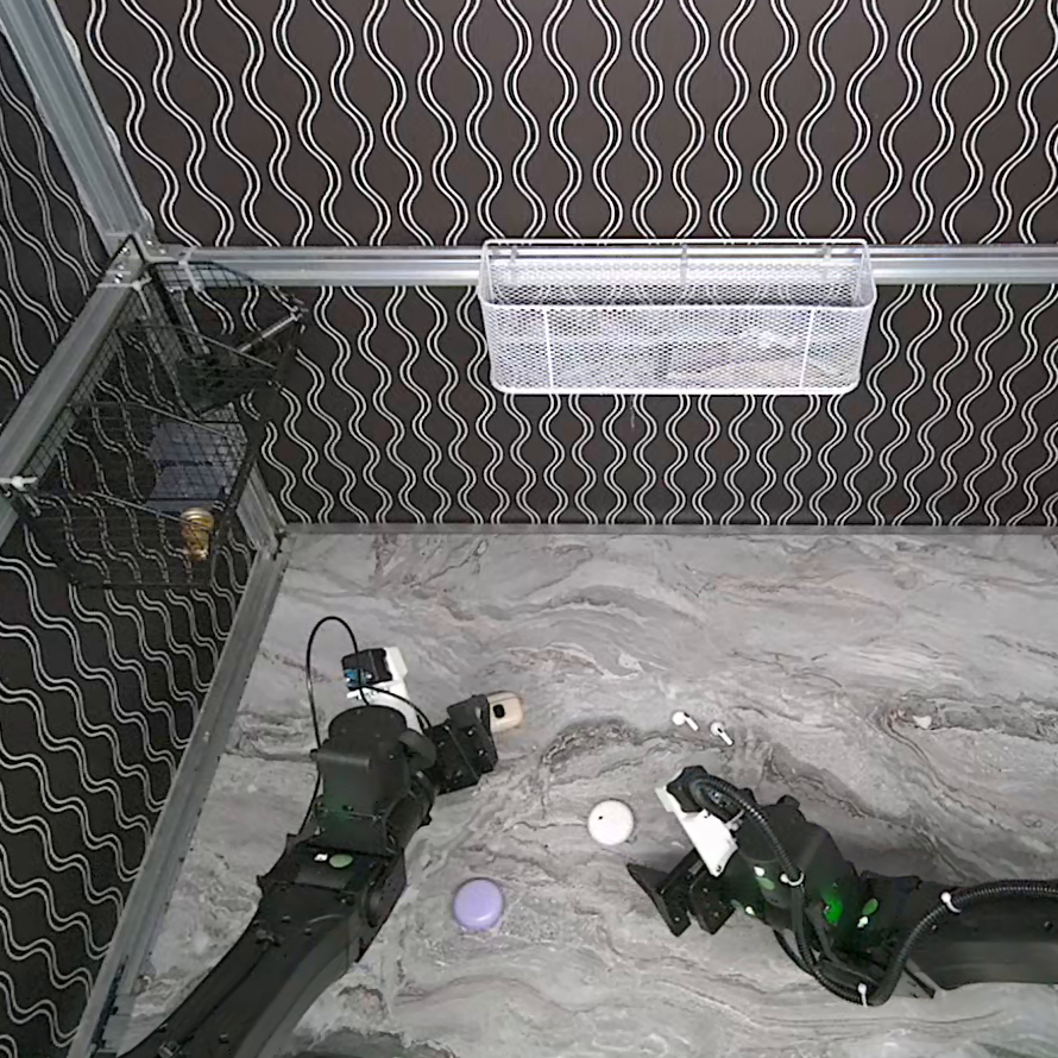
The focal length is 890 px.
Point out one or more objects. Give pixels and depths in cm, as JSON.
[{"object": "small brass object", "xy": [199, 521], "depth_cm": 83.2}, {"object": "black wire basket", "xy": [153, 441], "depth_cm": 92.5}, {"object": "purple round disc", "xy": [478, 904], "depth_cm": 88.9}]
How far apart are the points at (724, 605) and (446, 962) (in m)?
0.542
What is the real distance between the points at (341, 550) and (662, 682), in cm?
48.9
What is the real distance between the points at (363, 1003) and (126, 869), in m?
0.320
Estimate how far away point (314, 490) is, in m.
1.227
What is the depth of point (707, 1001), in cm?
84.3
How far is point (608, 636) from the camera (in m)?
1.118
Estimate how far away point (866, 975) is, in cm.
65.1
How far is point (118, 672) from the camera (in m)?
0.920
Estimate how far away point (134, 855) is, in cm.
96.3
